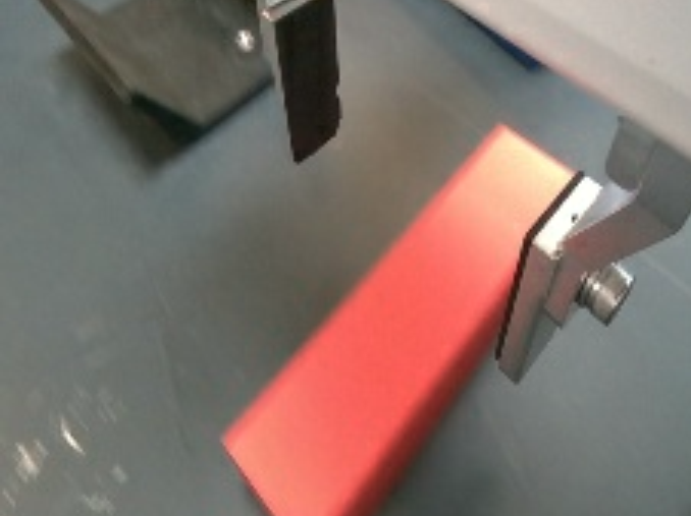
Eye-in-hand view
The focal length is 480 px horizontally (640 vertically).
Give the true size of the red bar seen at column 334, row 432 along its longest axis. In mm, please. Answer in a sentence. Measured end to end, the red bar seen at column 334, row 432 is approximately 149 mm.
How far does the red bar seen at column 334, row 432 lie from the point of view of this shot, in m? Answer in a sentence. The camera sees the red bar seen at column 334, row 432 at a depth of 0.148 m.
